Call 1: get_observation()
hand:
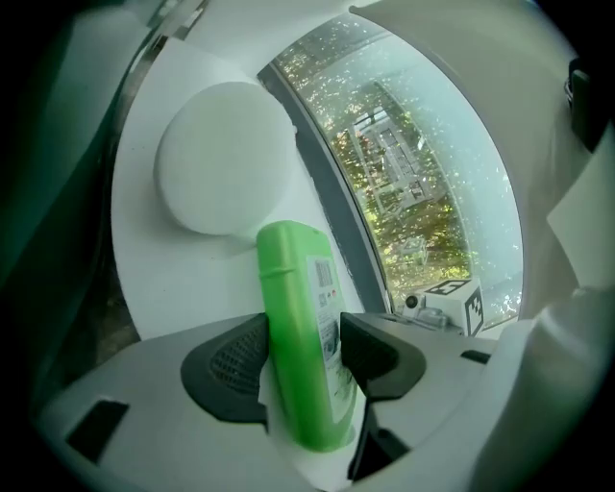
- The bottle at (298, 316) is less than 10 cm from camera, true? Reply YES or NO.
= YES
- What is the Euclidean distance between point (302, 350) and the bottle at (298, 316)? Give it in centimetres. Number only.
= 2.0
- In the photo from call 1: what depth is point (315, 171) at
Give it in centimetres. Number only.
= 28.5
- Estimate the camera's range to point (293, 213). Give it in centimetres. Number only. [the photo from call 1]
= 23.5
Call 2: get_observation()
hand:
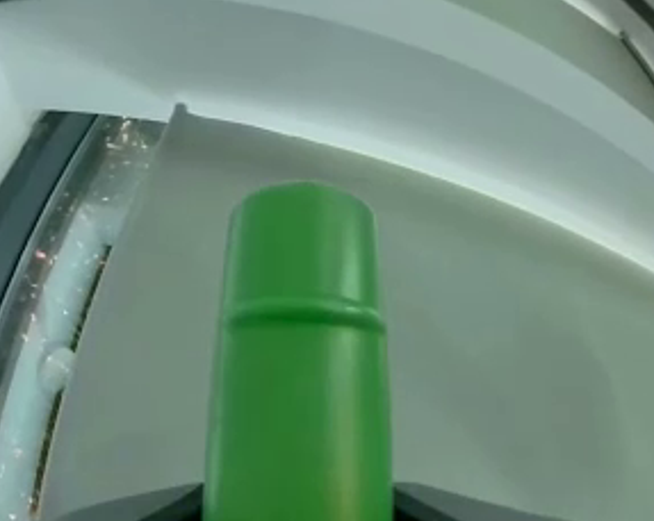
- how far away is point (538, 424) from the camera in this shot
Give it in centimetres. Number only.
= 30.7
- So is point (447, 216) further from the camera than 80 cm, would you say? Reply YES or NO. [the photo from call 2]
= NO
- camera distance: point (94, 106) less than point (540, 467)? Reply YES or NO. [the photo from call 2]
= NO
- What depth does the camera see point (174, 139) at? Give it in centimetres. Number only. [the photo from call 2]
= 38.2
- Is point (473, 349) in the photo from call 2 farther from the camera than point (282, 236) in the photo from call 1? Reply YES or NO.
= YES
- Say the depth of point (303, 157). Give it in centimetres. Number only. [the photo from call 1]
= 28.7
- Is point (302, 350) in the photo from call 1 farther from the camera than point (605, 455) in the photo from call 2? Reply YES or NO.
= NO
